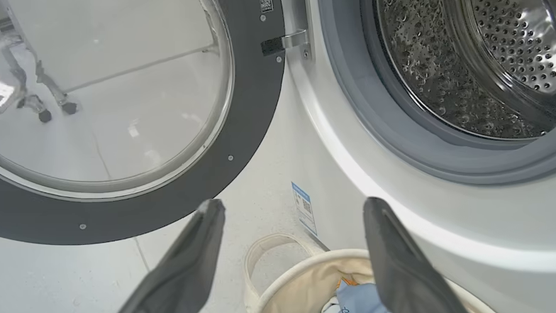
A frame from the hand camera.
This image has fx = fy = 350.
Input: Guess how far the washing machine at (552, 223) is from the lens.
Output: It's about 295 mm away.
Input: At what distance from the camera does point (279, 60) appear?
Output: Around 510 mm.
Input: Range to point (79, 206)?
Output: Roughly 469 mm.
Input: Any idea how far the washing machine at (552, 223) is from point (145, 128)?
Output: I'd say 465 mm.
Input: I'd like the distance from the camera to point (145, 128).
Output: Roughly 473 mm.
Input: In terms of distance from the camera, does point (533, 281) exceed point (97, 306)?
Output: no
